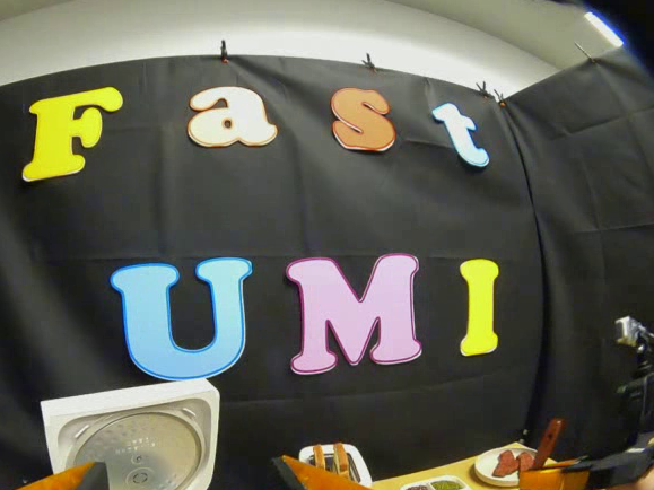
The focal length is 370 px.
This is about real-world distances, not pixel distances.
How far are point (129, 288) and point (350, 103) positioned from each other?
34.33 inches

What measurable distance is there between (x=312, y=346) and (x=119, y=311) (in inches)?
18.43

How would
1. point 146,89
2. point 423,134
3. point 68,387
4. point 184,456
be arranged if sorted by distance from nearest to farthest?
point 184,456, point 68,387, point 146,89, point 423,134

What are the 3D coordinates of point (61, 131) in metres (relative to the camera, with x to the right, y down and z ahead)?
(-0.670, -0.394, 0.750)

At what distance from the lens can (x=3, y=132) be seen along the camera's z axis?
0.69 metres

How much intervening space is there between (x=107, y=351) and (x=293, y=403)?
468 millimetres

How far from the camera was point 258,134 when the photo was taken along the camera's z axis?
0.92 m

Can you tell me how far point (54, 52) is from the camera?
0.82 metres

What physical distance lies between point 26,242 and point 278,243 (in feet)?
2.09

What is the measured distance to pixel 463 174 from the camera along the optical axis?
3.645ft

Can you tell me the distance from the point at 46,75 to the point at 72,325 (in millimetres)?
913

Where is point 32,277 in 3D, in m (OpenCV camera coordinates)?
(-0.689, 0.068, 0.644)

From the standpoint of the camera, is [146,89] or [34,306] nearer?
[34,306]

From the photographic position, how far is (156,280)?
74.9 cm

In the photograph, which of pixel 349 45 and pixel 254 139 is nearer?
pixel 254 139

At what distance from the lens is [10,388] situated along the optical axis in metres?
0.55

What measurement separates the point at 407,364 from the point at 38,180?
1114 millimetres

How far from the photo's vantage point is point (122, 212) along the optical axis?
760mm

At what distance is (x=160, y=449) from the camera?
1.185 ft

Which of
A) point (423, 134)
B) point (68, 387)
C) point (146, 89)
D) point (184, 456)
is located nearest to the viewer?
point (184, 456)

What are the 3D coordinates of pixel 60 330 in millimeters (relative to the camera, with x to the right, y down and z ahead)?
(-605, 218, 642)

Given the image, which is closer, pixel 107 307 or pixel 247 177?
pixel 107 307

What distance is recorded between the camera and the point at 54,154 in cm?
73.0
